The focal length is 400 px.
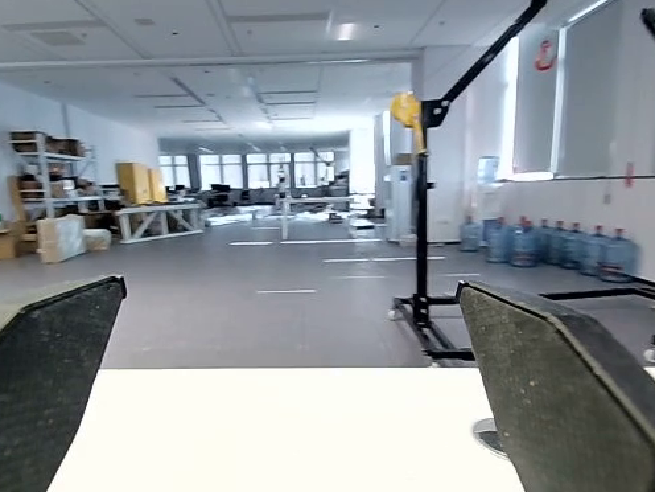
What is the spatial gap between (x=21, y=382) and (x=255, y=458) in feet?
0.909

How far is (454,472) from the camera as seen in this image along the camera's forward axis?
0.970 feet

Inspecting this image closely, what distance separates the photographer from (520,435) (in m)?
0.077

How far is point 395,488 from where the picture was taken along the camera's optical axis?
0.914ft

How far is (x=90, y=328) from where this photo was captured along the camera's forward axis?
0.082 metres

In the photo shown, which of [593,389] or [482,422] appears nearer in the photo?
[593,389]

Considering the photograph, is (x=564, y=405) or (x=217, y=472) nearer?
(x=564, y=405)

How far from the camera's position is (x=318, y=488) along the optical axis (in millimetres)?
275

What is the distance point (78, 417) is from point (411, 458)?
28.4cm

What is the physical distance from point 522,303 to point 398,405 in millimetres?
334

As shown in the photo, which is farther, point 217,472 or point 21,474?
point 217,472

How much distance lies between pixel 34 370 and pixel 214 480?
0.853ft

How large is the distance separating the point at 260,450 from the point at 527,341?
0.956ft

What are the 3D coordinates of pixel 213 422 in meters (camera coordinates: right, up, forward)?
(-0.100, -0.154, 0.340)

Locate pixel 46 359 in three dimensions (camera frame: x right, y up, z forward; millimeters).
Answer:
(-49, -20, 67)

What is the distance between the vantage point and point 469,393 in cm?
40.4

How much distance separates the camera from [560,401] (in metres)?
0.065

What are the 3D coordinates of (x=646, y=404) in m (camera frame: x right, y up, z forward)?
(0.041, -0.021, 0.054)

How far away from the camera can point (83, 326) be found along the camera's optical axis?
79 mm

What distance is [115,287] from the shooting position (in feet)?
0.312

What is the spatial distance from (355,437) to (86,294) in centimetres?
30.0
